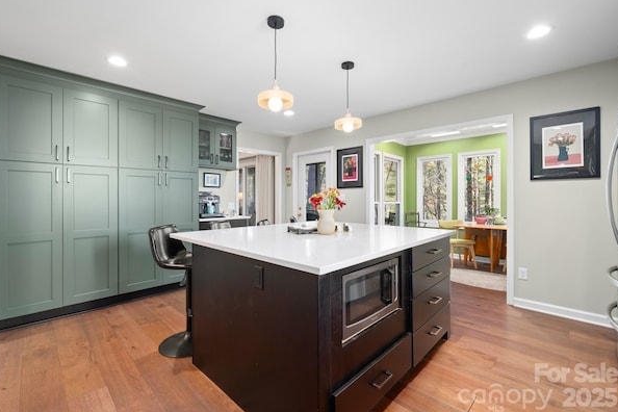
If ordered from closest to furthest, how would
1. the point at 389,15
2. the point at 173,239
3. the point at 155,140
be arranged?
the point at 389,15
the point at 173,239
the point at 155,140

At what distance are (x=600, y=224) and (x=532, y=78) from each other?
158cm

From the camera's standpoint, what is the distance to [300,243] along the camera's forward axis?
1.76 m

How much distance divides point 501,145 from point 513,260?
297cm

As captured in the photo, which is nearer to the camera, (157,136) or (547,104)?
(547,104)

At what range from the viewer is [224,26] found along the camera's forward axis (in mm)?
2139

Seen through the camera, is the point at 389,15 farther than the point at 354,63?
No

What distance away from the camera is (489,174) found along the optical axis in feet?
17.9

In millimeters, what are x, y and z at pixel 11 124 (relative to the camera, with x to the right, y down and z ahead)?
(-2660, -732, 2622)

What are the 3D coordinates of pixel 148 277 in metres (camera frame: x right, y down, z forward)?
(-1.91, 0.84, 3.50)

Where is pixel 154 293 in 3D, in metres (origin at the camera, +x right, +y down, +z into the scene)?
(-1.91, 1.08, 3.64)

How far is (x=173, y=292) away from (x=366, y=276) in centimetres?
307

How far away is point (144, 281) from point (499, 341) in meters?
3.64

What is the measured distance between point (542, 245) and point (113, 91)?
15.9ft

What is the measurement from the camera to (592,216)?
2759 millimetres

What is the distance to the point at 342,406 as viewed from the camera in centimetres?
129

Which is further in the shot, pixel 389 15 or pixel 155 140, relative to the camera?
pixel 155 140

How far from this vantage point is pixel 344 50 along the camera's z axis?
8.19 ft

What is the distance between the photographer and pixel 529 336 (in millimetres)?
2486

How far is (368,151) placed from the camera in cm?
456

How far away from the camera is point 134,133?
339cm

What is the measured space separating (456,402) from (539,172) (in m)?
2.51

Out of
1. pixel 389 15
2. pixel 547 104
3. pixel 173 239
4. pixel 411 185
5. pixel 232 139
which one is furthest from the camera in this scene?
pixel 411 185
